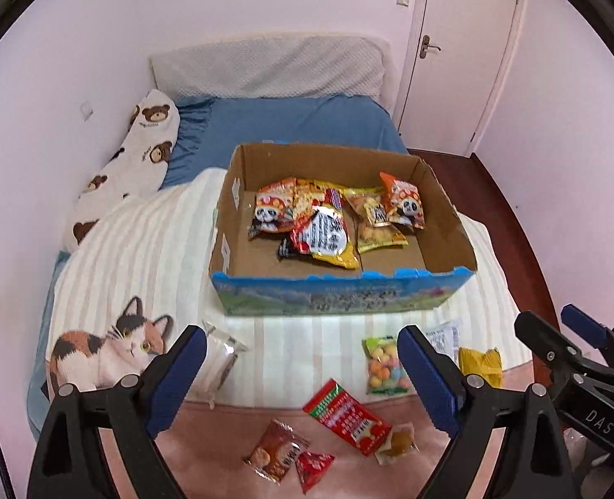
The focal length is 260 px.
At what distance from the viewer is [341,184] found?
471 millimetres

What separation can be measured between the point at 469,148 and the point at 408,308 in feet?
7.735

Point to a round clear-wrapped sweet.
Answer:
(399, 441)

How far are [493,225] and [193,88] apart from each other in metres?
2.361

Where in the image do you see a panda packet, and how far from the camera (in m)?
(405, 205), 0.405 m

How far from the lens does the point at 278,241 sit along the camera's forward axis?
40.8 cm

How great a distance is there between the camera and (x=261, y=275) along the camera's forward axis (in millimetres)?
371

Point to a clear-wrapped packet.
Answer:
[221,357]

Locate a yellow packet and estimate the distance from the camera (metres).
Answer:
[479, 363], 0.326 metres

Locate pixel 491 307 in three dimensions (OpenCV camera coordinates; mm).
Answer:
(350, 108, 381)

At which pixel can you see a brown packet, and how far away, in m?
[275, 454], 0.265 m

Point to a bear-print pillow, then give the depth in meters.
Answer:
(132,154), 0.990 meters

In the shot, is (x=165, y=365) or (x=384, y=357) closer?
(x=165, y=365)

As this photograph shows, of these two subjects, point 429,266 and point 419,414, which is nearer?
point 419,414

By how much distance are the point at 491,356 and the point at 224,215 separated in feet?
1.616

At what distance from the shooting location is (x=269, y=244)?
1.326 feet

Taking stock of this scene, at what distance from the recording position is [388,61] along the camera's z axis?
1.307 metres

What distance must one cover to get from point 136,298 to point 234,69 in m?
1.566

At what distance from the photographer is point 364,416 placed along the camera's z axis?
0.294 metres

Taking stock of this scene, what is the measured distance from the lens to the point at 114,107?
91.2 cm

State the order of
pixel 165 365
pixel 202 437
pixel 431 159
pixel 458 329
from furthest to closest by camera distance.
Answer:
pixel 431 159
pixel 458 329
pixel 202 437
pixel 165 365

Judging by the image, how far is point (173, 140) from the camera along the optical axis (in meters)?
1.137

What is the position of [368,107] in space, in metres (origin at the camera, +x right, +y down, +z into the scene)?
(0.386, -0.883, 1.386)
